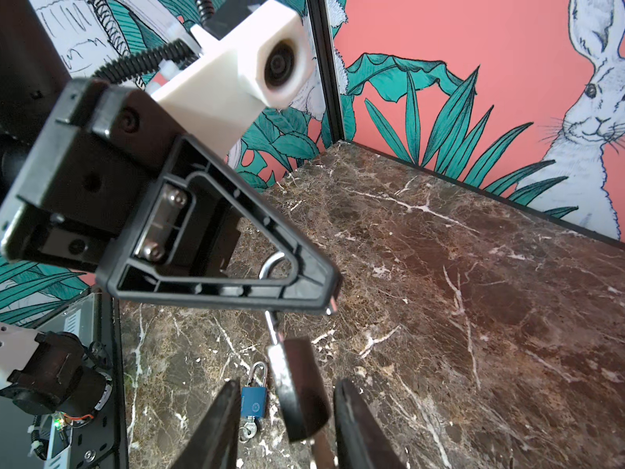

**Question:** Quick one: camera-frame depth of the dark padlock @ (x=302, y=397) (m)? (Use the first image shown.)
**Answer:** 0.077

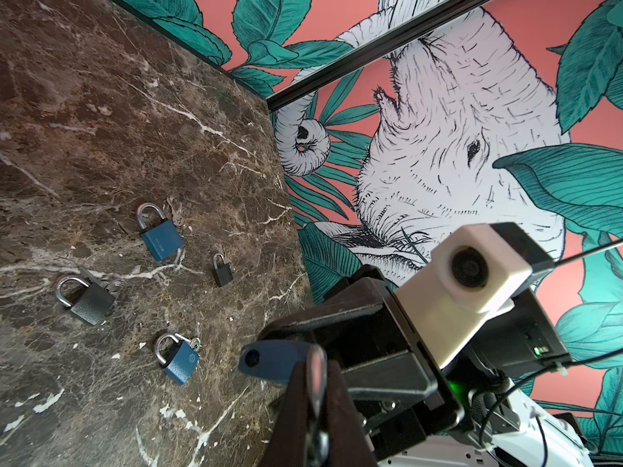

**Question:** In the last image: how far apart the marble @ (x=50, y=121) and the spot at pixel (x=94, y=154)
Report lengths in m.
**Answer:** 0.046

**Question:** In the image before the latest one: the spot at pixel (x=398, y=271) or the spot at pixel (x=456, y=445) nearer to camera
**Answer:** spot at pixel (x=456, y=445)

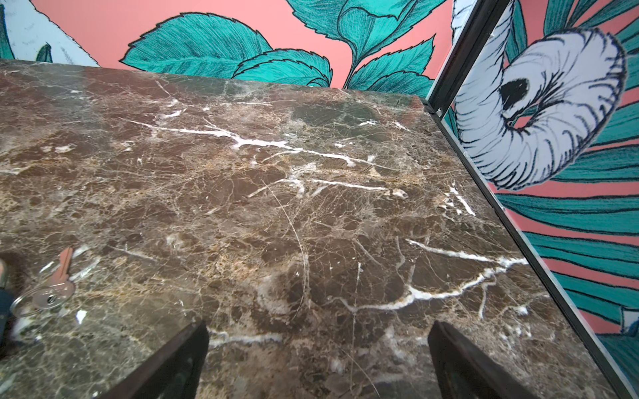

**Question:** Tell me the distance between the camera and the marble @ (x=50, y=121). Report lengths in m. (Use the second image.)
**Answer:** 0.279

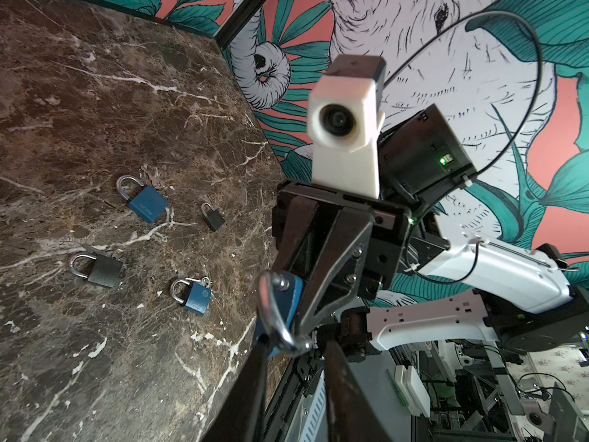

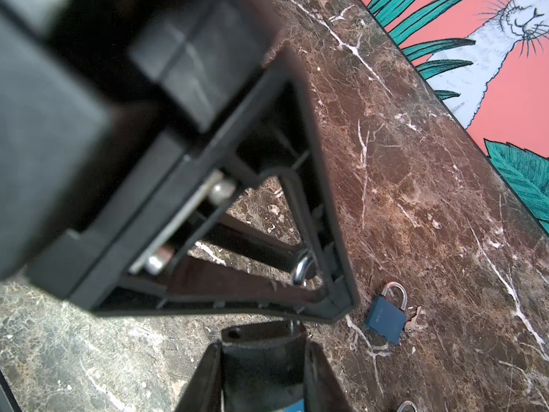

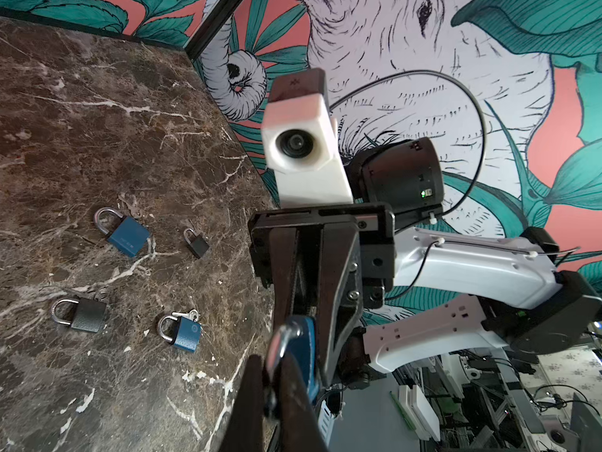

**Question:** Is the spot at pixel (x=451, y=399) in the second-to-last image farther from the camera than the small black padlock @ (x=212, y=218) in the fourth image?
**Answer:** no

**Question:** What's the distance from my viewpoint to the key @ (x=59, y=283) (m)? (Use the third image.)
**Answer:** 0.154

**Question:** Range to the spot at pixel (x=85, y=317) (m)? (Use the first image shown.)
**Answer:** 0.538

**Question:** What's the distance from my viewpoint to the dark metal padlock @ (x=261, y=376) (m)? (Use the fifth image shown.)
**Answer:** 0.082

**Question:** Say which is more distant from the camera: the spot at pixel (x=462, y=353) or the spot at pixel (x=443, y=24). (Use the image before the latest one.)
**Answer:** spot at pixel (x=443, y=24)

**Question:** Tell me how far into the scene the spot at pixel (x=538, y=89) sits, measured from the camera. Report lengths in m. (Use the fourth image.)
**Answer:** 0.490

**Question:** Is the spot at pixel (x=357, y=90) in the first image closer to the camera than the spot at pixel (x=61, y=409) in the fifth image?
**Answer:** no

